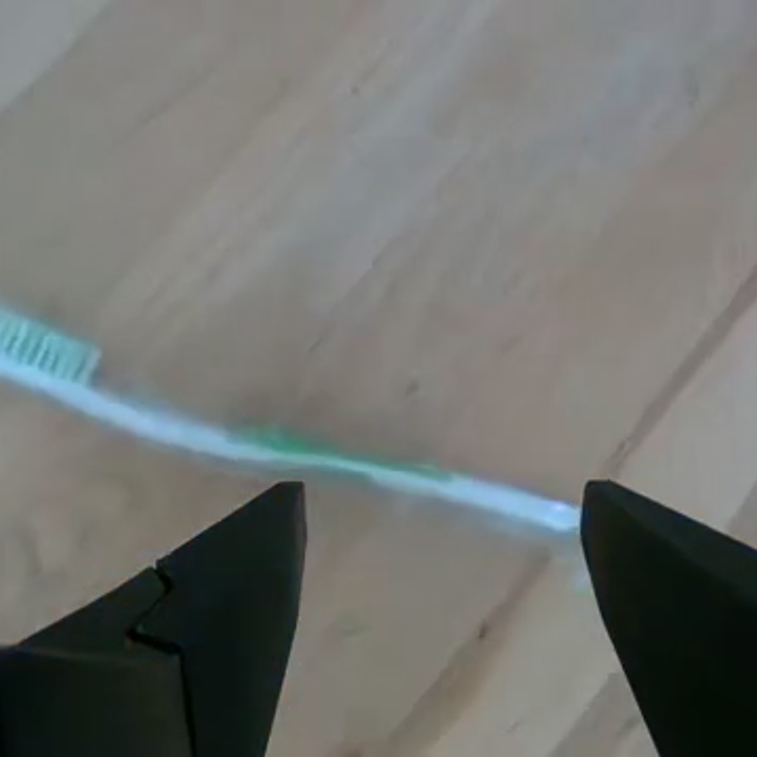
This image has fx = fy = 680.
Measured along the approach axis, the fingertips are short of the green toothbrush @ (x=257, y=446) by 0.076m.
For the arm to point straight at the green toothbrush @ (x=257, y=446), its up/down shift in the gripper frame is 0.026m down.
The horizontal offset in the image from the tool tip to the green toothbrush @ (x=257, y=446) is 0.044m to the left.
